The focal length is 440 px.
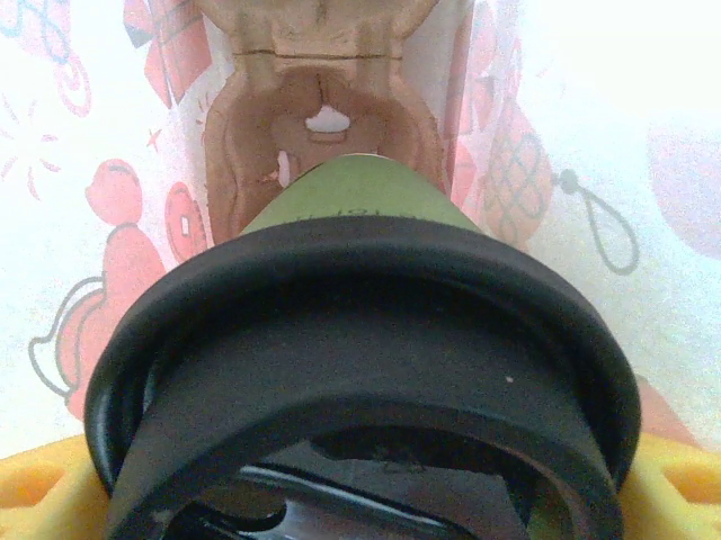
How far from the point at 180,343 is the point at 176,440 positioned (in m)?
0.01

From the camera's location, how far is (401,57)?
18.5 cm

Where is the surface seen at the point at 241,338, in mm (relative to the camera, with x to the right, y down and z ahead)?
(-15, 8, 57)

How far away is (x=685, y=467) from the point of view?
6.7cm

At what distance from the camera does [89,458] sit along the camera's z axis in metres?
0.07

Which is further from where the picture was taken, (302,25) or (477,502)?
(302,25)

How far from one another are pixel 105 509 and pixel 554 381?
63mm

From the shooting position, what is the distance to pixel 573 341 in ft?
0.20

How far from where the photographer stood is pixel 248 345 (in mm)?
56

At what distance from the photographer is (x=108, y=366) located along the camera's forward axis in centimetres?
6.0

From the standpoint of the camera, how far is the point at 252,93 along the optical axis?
7.22 inches

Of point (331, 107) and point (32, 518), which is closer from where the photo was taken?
point (32, 518)

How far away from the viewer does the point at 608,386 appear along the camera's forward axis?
2.44 inches

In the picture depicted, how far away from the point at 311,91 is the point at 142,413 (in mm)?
160

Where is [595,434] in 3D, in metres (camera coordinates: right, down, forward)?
(0.037, 0.025, 0.069)

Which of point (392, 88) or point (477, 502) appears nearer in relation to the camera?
point (477, 502)

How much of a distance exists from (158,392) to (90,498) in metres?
0.02

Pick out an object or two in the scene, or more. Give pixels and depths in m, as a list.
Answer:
- takeout coffee [349, 204]: 0.087 m
- black lid [361, 338]: 0.052 m
